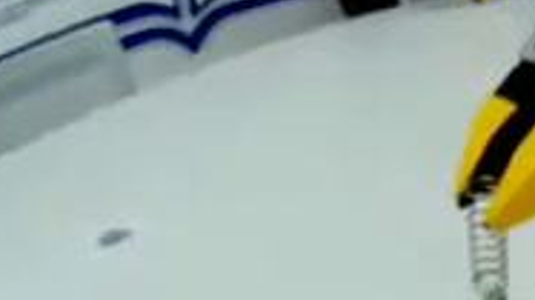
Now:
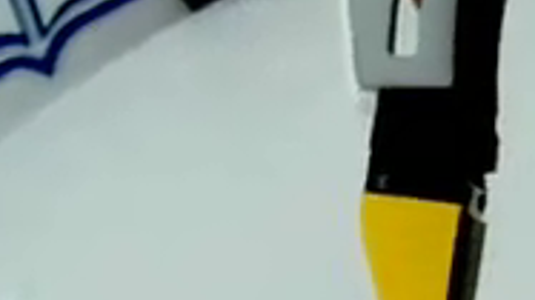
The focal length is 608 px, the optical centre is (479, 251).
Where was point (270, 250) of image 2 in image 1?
[417, 226]
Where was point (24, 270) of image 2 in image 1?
[160, 202]
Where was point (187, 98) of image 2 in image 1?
[343, 89]
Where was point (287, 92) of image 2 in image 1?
[444, 100]
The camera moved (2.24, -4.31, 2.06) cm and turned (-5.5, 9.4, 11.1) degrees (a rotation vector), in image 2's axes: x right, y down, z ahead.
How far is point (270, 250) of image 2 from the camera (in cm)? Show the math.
In image 1: (417, 226)
Lens distortion: too large to triangulate
Estimated depth ≈ 41.0 cm
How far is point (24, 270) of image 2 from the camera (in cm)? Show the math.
In image 1: (160, 202)
Lens distortion: too large to triangulate
Estimated depth ≈ 44.7 cm
